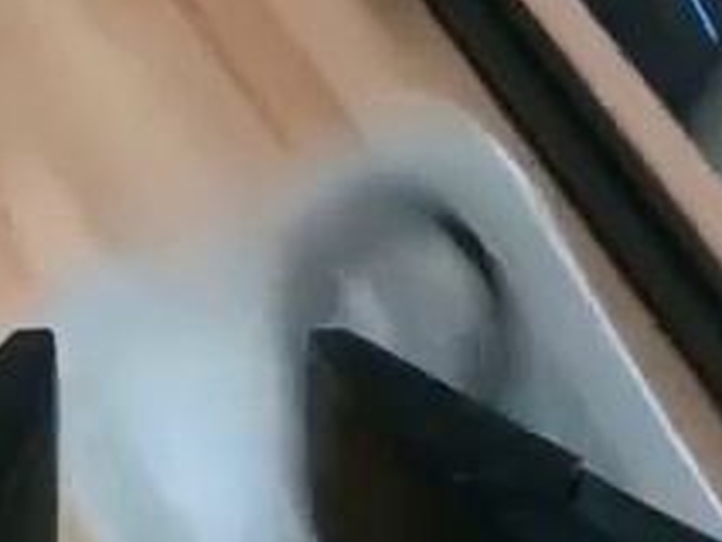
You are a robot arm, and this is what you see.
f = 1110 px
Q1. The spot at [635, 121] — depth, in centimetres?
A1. 37.2 cm

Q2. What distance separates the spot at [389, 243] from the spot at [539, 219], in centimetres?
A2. 6.2 cm

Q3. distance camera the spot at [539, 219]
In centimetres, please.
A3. 29.6 cm

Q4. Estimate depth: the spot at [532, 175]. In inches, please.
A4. 14.9 in

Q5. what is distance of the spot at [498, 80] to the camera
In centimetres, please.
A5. 37.8 cm

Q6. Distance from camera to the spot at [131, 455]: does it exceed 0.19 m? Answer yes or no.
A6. yes

